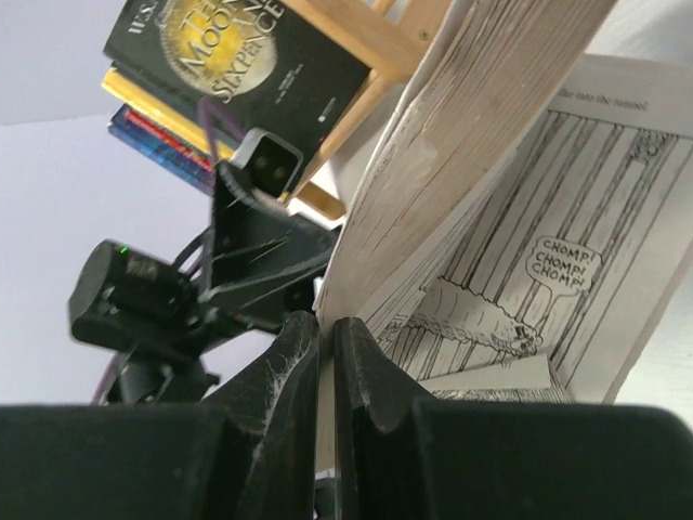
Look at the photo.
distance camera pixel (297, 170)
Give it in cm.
From the lens, pixel (297, 170) is about 38.2 centimeters away.
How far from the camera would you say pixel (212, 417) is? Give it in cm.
The camera sees pixel (212, 417) at a depth of 3.2 centimeters.
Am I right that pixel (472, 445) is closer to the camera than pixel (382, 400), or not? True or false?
true
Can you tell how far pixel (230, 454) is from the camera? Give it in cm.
From the viewpoint of this photo, pixel (230, 454) is 3.1 centimeters away.
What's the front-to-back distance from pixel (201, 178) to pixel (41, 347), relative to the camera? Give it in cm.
Pixel (41, 347) is more remote from the camera than pixel (201, 178) by 23.8 centimeters.
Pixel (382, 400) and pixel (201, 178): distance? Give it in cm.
The estimated distance from pixel (201, 178) to pixel (382, 400) is 52.4 centimeters.
